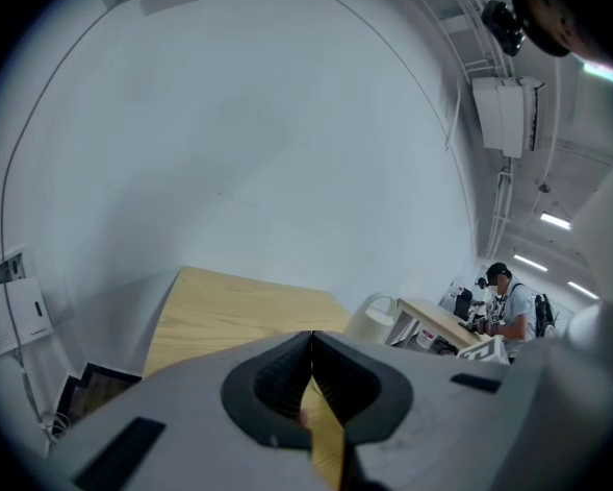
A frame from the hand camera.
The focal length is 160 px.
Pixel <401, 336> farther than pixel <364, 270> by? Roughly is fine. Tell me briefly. About 780 mm.
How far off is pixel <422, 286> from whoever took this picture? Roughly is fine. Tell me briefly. Roughly 1342 mm.
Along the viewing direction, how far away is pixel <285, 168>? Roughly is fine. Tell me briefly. Looks like 474 mm.
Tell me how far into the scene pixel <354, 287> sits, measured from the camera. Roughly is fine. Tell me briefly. 802 mm from the camera.
